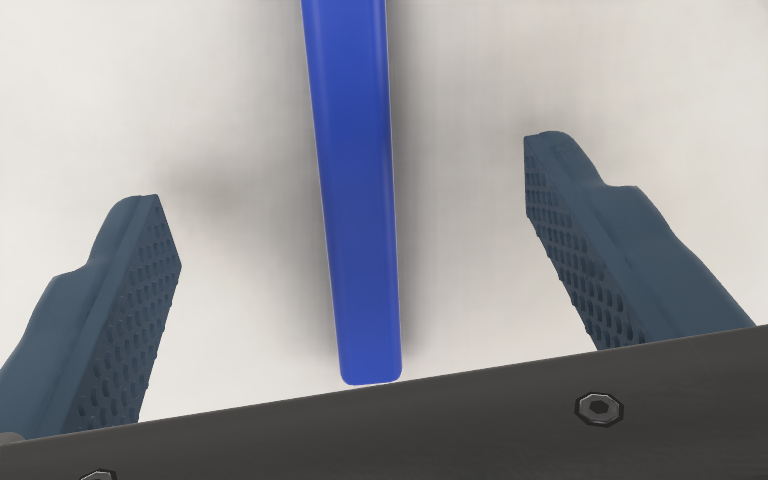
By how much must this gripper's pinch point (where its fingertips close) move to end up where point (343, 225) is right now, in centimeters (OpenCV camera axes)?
(-0.2, 0.5, 1.2)

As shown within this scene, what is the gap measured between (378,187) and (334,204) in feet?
0.037

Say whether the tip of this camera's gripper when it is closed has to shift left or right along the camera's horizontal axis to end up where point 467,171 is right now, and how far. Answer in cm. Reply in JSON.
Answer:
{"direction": "right", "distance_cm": 3.0}

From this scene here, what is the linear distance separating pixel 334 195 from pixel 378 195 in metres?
0.010

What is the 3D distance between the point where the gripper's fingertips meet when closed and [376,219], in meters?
0.014

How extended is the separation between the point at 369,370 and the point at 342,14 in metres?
0.098

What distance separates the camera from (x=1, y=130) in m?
0.170

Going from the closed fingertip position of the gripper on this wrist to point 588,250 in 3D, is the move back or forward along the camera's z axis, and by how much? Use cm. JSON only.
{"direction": "back", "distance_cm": 4.2}

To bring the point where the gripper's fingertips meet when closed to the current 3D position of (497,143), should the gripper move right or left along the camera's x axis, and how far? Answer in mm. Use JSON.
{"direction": "right", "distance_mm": 37}

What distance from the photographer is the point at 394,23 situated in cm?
16.5

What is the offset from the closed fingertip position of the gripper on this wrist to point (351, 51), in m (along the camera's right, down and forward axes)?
(0.001, -0.032, -0.010)

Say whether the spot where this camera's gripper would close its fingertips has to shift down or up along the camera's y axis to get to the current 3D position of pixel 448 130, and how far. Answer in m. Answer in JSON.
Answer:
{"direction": "up", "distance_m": 0.019}

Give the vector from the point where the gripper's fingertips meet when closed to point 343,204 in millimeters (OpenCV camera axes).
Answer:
(-1, 0, 9)

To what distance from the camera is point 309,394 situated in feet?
0.727

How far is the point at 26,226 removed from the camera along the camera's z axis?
0.184m

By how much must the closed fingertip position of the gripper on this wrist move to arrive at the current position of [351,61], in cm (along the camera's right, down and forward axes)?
(0.1, -3.0, -0.9)

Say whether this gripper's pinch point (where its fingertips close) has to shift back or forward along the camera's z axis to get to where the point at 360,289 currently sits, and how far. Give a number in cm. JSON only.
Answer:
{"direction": "forward", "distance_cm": 2.2}

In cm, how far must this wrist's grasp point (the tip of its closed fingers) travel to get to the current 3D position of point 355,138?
1.5

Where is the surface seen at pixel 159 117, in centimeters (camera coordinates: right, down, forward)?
(-5.4, -2.9, 17.2)

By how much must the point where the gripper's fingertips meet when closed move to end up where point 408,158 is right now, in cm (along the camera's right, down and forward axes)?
(1.5, -1.2, 1.9)
